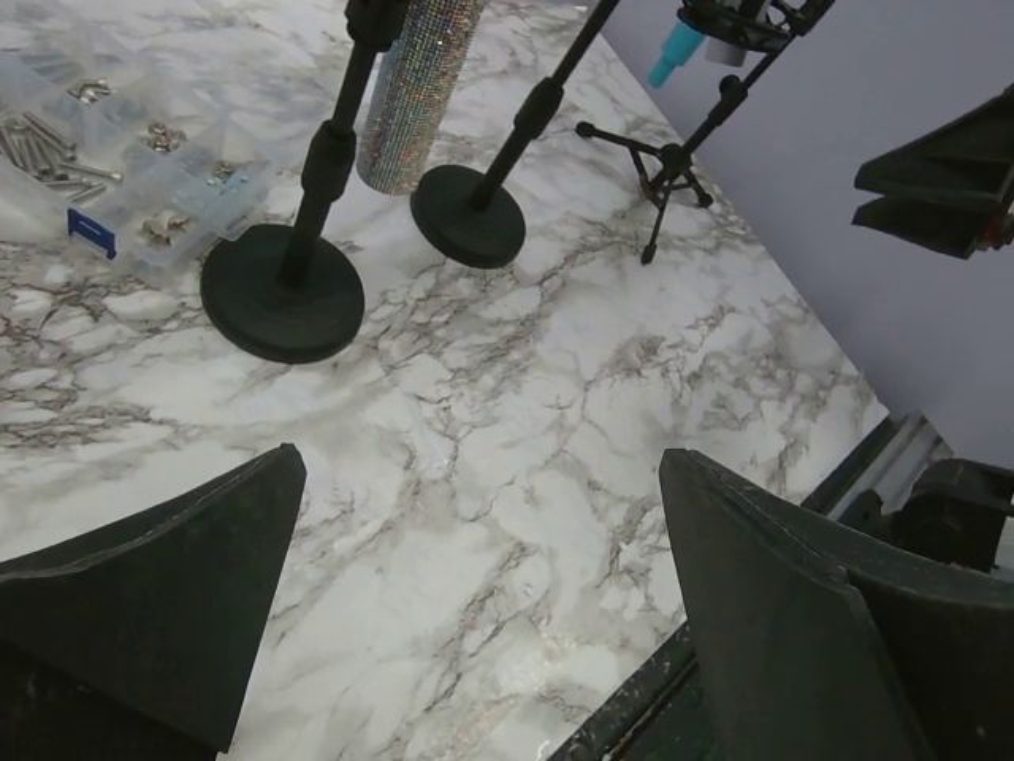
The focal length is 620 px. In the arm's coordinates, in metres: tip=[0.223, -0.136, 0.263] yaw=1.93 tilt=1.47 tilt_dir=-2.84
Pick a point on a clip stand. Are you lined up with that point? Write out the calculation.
Clip stand: at (282, 294)
Going straight down, the gripper lands at: (289, 650)
Offset right in the picture ≈ -0.048 m
Offset up in the picture ≈ 0.218 m
Picture right, in the arm's axes = (cos(yaw), sin(yaw)) = (cos(1.93), sin(1.93)) = (-0.352, 0.936)
Picture up, in the arm's axes = (-sin(yaw), cos(yaw)) = (-0.936, -0.352)
Move = offset right × picture right + offset up × picture up = -0.048 × (-0.352, 0.936) + 0.218 × (-0.936, -0.352) = (-0.187, -0.122) m
New position = tip + move = (0.223, -0.136) + (-0.187, -0.122) = (0.036, -0.258) m
Distance to move = √((-0.187)² + (-0.122)²) = 0.223 m
Lined up (within 0.02 m)? 0.223 ≥ 0.02, so no
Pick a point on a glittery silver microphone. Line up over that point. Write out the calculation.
Glittery silver microphone: at (420, 70)
Going straight down, the gripper lands at: (289, 650)
Offset right in the picture ≈ -0.017 m, ignoring height (the point only appears right of the landing spot because of the viewpoint)
Offset up in the picture ≈ 0.236 m
Picture right, in the arm's axes = (cos(yaw), sin(yaw)) = (cos(1.93), sin(1.93)) = (-0.352, 0.936)
Picture up, in the arm's axes = (-sin(yaw), cos(yaw)) = (-0.936, -0.352)
Move = offset right × picture right + offset up × picture up = -0.017 × (-0.352, 0.936) + 0.236 × (-0.936, -0.352) = (-0.215, -0.099) m
New position = tip + move = (0.223, -0.136) + (-0.215, -0.099) = (0.008, -0.235) m
Distance to move = √((-0.215)² + (-0.099)²) = 0.237 m
Lined up before the move (within 0.02 m)? 0.237 ≥ 0.02, so no
